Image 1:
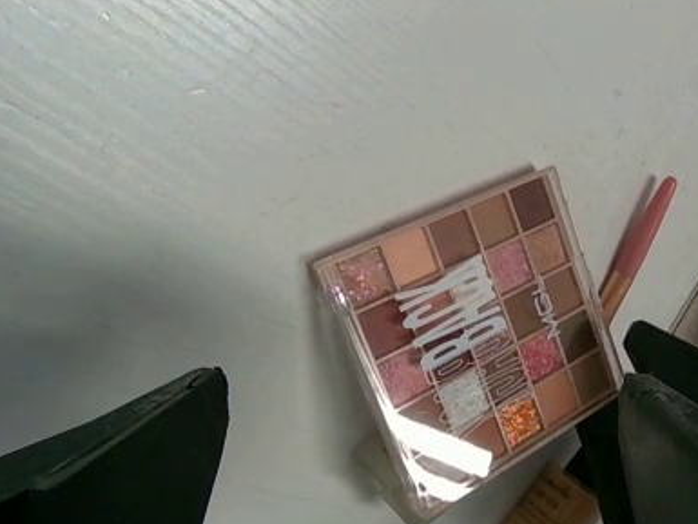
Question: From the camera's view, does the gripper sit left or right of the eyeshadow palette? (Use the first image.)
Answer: left

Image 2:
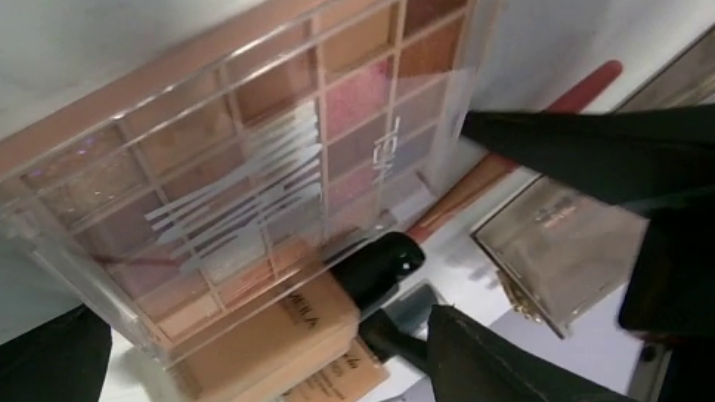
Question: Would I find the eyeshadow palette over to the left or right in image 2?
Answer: left

